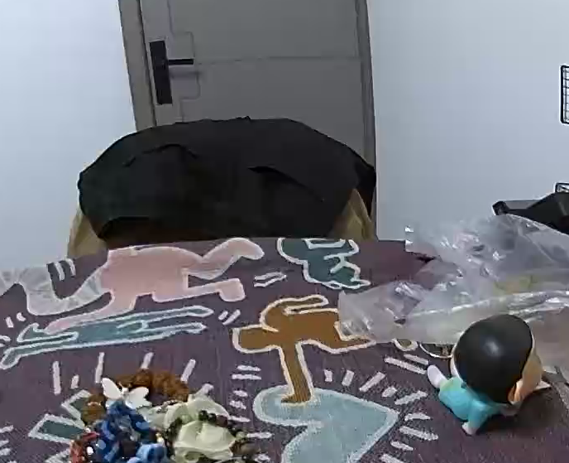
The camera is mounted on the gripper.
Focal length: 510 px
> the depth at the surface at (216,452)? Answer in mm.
Somewhere near 320 millimeters.
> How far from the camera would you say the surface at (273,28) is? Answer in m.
The depth is 1.760 meters.
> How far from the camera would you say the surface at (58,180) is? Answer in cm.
The camera is 174.6 centimeters from the surface at (58,180).
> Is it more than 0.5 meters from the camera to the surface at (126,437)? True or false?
False.
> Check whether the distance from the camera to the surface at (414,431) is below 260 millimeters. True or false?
False.
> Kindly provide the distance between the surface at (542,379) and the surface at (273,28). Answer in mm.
Best guess: 1631 millimeters.
